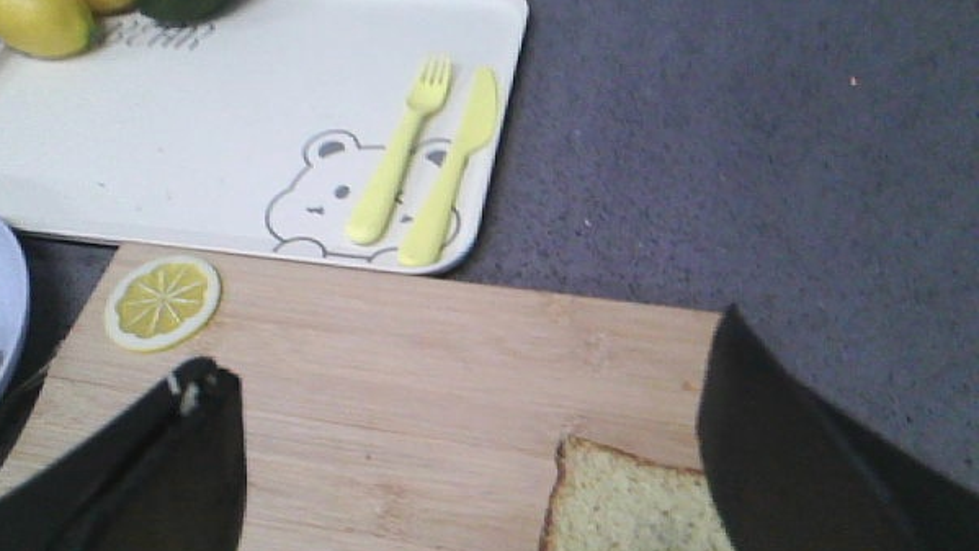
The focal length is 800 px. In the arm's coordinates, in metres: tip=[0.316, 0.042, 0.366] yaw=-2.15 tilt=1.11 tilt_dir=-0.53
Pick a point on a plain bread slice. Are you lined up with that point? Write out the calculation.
Plain bread slice: pixel (636, 535)
Where the gripper would land if lowered straight down: below the image
Error right in the image: about 0.045 m
Error up in the image: about 0.059 m
Image right, in the arm's axes = (cos(yaw), sin(yaw)) = (cos(-2.15), sin(-2.15)) = (-0.547, -0.837)
Image up, in the arm's axes = (-sin(yaw), cos(yaw)) = (0.837, -0.547)
Move = error right * image right + error up * image up = 0.045 * (-0.547, -0.837) + 0.059 * (0.837, -0.547) = (0.025, -0.070) m
Goal = tip + move = (0.316, 0.042) + (0.025, -0.070) = (0.341, -0.028) m
Distance to move = sqrt(0.025^2 + (-0.070)^2) = 0.074 m
Lined up (within 0.02 m)? 0.074 >= 0.02, so no
